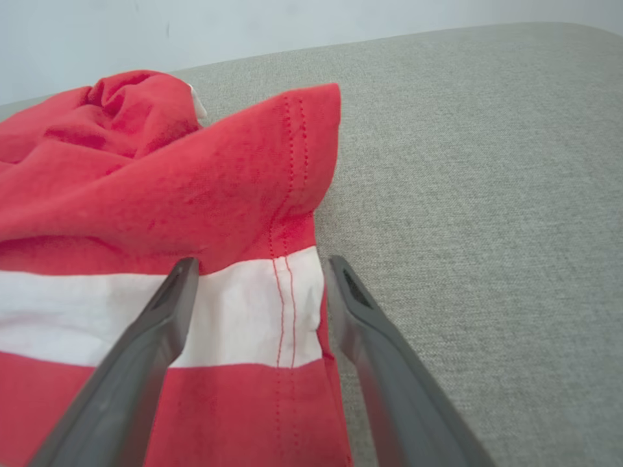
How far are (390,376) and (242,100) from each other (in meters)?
0.231

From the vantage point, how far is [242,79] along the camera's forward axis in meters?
0.280

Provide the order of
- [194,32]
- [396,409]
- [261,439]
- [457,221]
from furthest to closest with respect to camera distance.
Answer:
[194,32] > [457,221] > [261,439] > [396,409]

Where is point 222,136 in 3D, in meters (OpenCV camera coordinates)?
(-0.030, -0.033, 0.107)

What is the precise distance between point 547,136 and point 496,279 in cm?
11.0

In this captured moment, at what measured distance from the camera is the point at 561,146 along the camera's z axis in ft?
0.616

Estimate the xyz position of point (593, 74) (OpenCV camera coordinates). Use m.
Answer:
(0.201, -0.113, 0.249)

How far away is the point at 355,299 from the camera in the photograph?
0.091 metres

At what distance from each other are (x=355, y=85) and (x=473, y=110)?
83 millimetres

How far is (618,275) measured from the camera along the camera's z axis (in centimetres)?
13.5

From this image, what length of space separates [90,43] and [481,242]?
23.82 inches

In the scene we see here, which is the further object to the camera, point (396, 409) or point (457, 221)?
point (457, 221)

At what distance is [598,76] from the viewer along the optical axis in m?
0.247

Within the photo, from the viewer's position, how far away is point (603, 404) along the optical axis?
0.347 feet

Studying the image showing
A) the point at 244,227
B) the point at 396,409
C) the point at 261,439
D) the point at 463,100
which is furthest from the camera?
the point at 463,100

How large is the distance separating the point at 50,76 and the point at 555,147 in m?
0.674

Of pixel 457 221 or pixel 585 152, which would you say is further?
pixel 585 152

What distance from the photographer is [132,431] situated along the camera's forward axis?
2.17 inches

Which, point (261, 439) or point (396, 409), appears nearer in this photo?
point (396, 409)

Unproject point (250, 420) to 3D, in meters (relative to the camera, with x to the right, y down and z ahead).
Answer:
(-0.019, 0.061, 0.097)

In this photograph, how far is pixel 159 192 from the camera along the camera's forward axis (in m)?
0.103

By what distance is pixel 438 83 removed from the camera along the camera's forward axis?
0.799ft

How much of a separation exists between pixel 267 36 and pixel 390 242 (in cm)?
47.4
